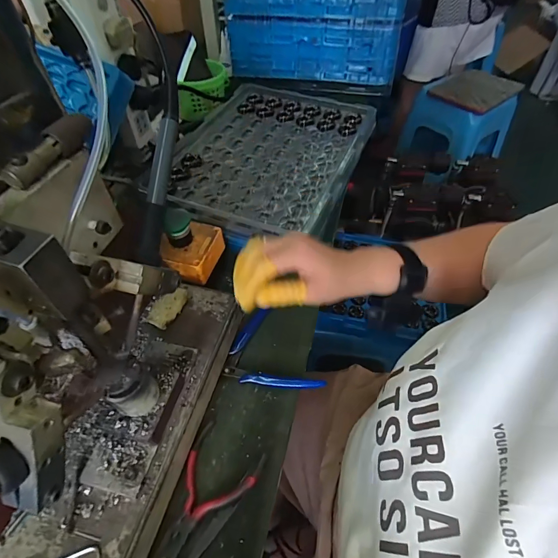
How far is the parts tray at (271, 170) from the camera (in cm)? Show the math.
Opposite edges: (177, 145), (350, 178)
Actual size across the line of sight ≈ 28.9 cm
Size in the image = sqrt((350 - 177)^2 + (178 - 145)^2) = 176 px
Focal length ≈ 350 px
Distance from the camera = focal length * actual size / size in the image = 350 * 28.9 / 176 = 57.5 cm
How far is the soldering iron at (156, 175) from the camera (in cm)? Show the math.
Opposite edges: (156, 34), (129, 353)
Actual size across the line of sight ≈ 23.4 cm
Size in the image = sqrt((156 - 129)^2 + (353 - 34)^2) = 320 px
Distance from the camera = focal length * actual size / size in the image = 350 * 23.4 / 320 = 25.6 cm
